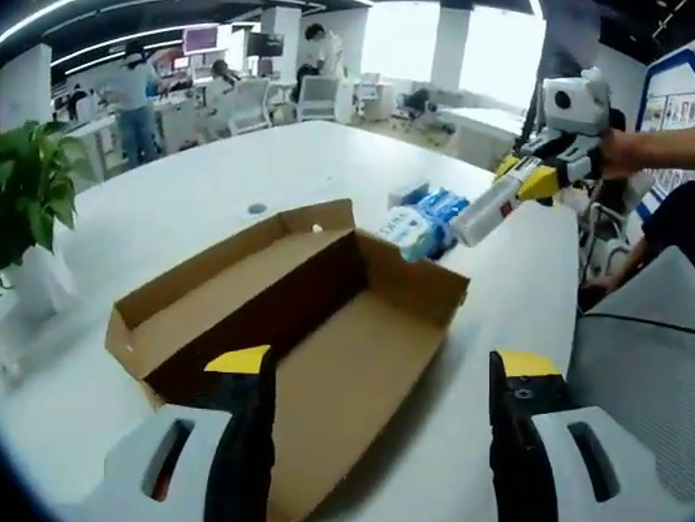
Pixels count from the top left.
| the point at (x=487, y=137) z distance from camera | 216 cm. |
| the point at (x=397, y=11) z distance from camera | 369 cm. |
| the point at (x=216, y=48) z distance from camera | 223 cm. |
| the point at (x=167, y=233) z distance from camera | 45 cm. |
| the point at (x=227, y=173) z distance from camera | 67 cm. |
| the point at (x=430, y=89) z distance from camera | 415 cm. |
